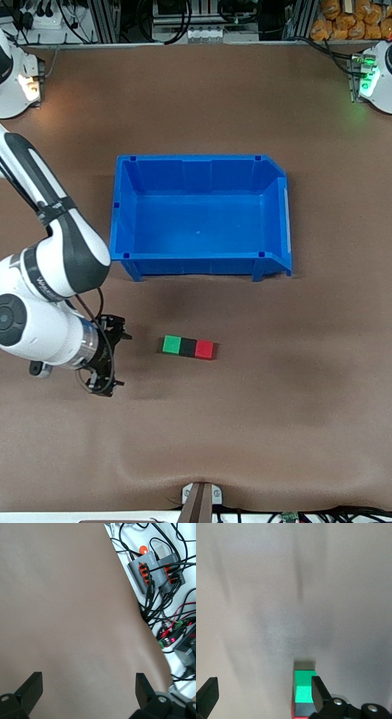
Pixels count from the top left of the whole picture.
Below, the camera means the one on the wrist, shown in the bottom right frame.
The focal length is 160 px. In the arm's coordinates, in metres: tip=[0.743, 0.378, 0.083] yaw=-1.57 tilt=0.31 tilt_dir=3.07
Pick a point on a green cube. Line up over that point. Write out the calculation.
Green cube: at (304, 690)
Where the gripper would land: (268, 638)
Offset right in the picture ≈ 0.052 m
Offset up in the picture ≈ -0.067 m
Picture right, in the arm's axes = (cos(yaw), sin(yaw)) = (cos(-1.57), sin(-1.57)) = (0.001, -1.000)
Picture up, in the arm's axes = (-sin(yaw), cos(yaw)) = (1.000, 0.001)
Move = offset right · picture right + offset up · picture up = 0.052 · (0.001, -1.000) + (-0.067) · (1.000, 0.001) = (-0.067, -0.052) m
Goal = tip + move = (0.743, 0.378) + (-0.067, -0.052) = (0.676, 0.326) m
Length of the move = √((-0.067)² + (-0.052)²) = 0.085 m
Already lined up (within 0.02 m)? 0.085 ≥ 0.02, so no
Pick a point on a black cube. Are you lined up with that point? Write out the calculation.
Black cube: at (304, 710)
Where the gripper would land: (268, 638)
Offset right in the picture ≈ 0.059 m
Offset up in the picture ≈ -0.132 m
Picture right, in the arm's axes = (cos(yaw), sin(yaw)) = (cos(-1.57), sin(-1.57)) = (0.001, -1.000)
Picture up, in the arm's axes = (-sin(yaw), cos(yaw)) = (1.000, 0.001)
Move = offset right · picture right + offset up · picture up = 0.059 · (0.001, -1.000) + (-0.132) · (1.000, 0.001) = (-0.132, -0.059) m
Goal = tip + move = (0.743, 0.378) + (-0.132, -0.059) = (0.611, 0.319) m
Length of the move = √((-0.132)² + (-0.059)²) = 0.145 m
Lined up (within 0.02 m)? 0.145 ≥ 0.02, so no
